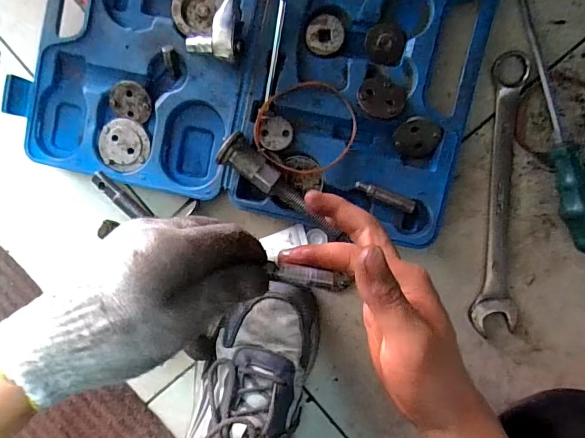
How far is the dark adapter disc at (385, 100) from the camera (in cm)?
36.7
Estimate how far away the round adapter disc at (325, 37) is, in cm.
38.0
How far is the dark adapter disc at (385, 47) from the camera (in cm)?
37.9
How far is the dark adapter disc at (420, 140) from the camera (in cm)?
37.3
